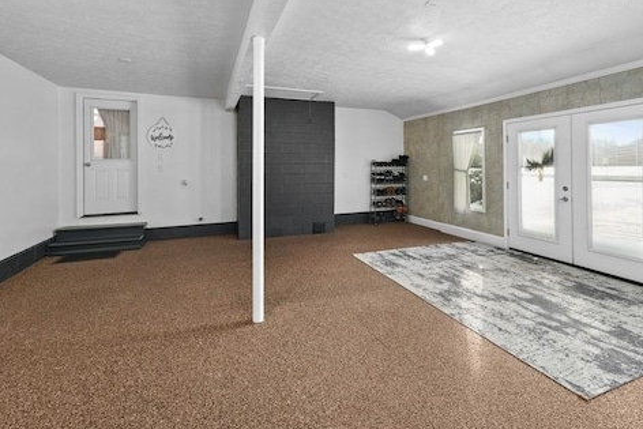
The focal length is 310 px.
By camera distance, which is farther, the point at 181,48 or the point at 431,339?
the point at 181,48

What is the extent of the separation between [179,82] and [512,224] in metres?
5.83

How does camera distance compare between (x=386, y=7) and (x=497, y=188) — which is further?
(x=497, y=188)

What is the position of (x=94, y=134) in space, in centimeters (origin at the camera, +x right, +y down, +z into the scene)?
(-401, -147, 571)

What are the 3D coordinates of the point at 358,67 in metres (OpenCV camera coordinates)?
(0.54, -2.05, 4.13)

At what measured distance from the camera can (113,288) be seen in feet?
11.9

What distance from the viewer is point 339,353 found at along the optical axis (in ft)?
7.56

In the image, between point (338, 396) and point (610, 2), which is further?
point (610, 2)

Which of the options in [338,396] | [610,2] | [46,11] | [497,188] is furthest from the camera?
[497,188]

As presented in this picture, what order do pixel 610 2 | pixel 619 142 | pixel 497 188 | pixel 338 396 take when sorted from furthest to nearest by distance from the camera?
pixel 497 188, pixel 619 142, pixel 610 2, pixel 338 396

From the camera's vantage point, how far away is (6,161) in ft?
12.8

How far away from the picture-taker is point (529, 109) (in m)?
4.44

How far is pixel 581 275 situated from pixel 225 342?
4113mm

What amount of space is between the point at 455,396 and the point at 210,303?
90.5 inches

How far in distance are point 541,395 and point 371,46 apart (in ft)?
11.3

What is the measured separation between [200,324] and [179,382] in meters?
0.73

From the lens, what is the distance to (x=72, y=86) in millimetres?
5235

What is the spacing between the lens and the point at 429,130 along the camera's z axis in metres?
6.66

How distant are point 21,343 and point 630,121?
616cm

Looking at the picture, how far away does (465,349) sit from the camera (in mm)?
2313

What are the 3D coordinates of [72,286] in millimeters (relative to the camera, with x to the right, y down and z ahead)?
(-2727, 771, 3711)

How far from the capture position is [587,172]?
375 cm

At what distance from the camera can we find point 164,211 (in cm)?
612
